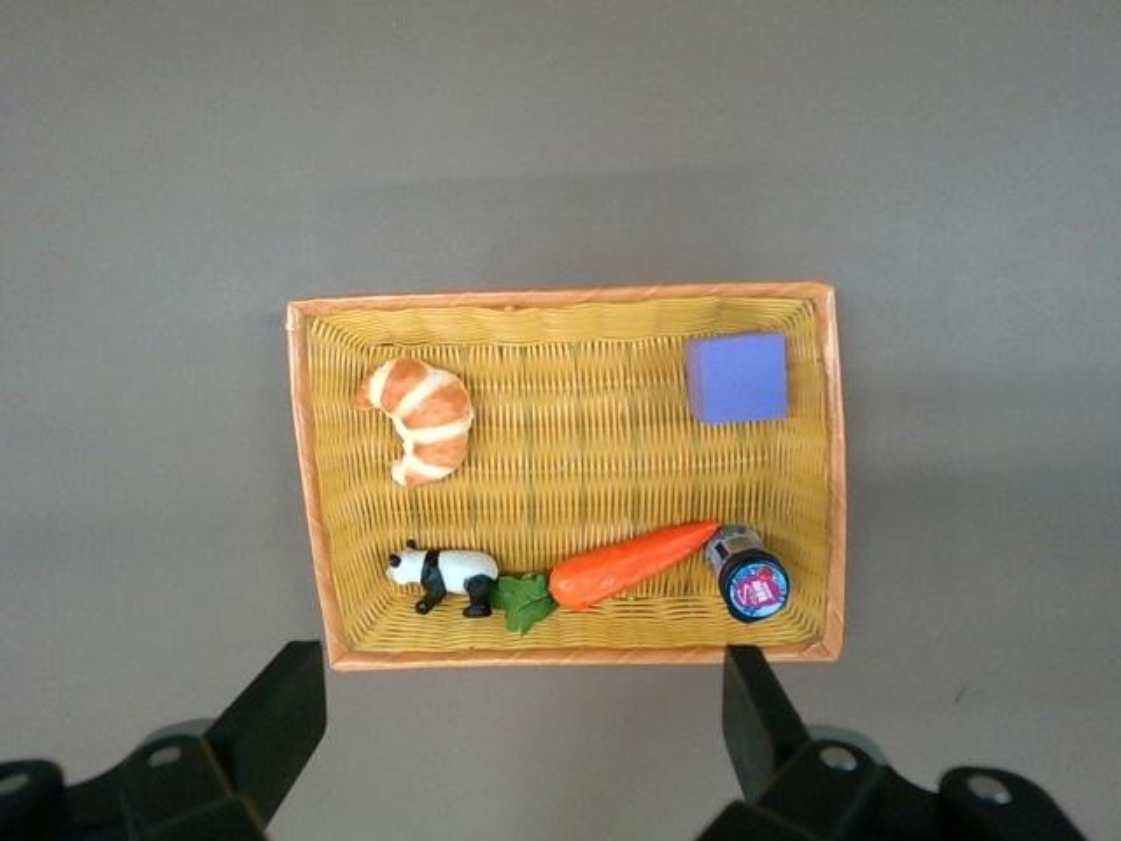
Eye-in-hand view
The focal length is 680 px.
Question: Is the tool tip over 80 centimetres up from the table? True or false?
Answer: False

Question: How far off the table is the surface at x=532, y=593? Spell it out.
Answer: Four centimetres

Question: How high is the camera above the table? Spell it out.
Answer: Fifty-six centimetres

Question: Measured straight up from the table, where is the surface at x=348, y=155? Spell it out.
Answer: Zero centimetres

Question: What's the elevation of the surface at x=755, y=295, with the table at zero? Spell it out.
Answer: Six centimetres

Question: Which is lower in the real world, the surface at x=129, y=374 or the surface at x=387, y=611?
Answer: The surface at x=129, y=374

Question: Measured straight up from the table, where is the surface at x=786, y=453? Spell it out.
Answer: Two centimetres

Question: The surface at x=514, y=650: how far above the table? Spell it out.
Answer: Six centimetres

